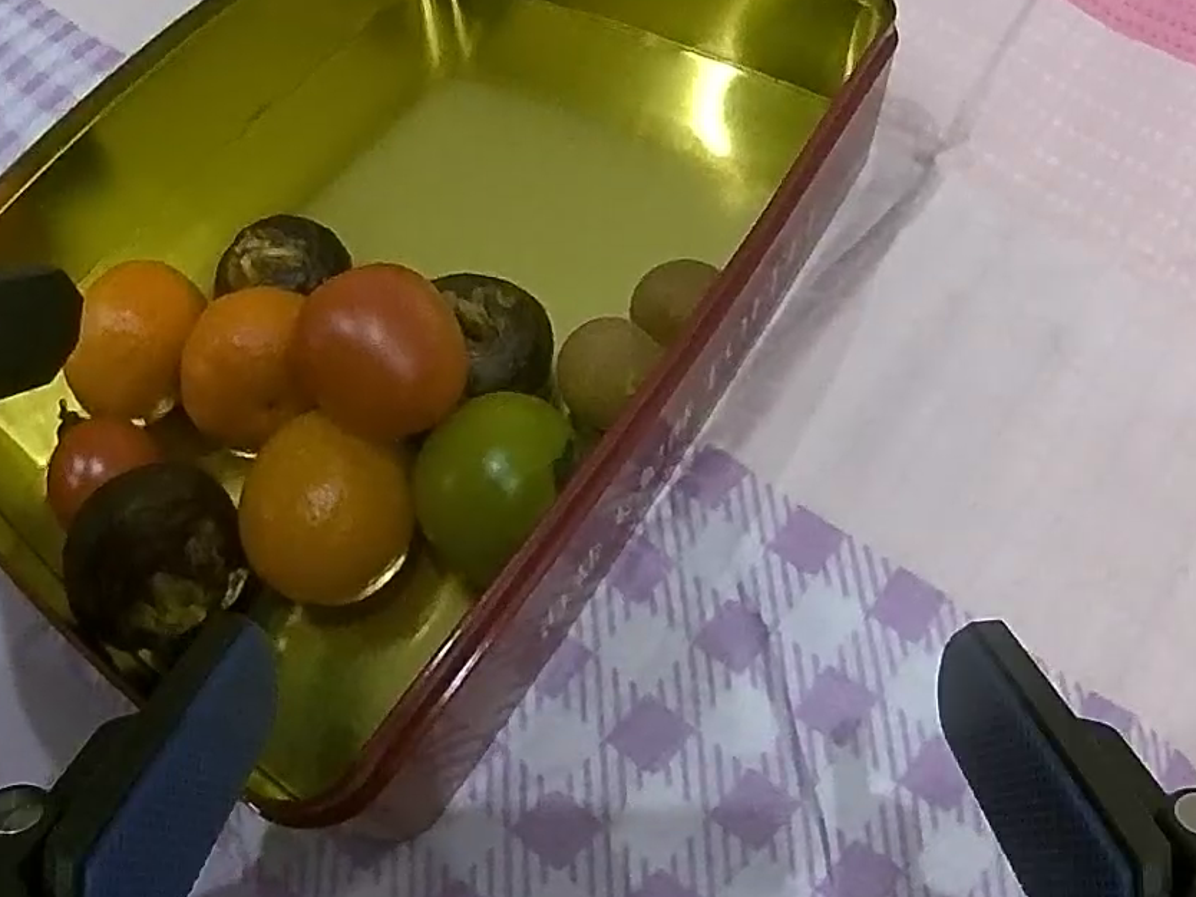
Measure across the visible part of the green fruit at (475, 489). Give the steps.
Real size ≈ 3.5 cm
Endpoints: (430, 545), (548, 402)
Size in the image = √((548 − 430)² + (545 − 402)²) = 185 px
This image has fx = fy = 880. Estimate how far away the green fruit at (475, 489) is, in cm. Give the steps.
Distance from the camera = focal length × real size / size in the image = 880 × 3.5 / 185 = 16.6 cm
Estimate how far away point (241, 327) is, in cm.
17.6
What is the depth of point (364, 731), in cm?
16.3
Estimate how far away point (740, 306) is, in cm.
17.2
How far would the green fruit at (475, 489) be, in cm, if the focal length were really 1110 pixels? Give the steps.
Distance from the camera = focal length × real size / size in the image = 1110 × 3.5 / 185 = 21.0 cm
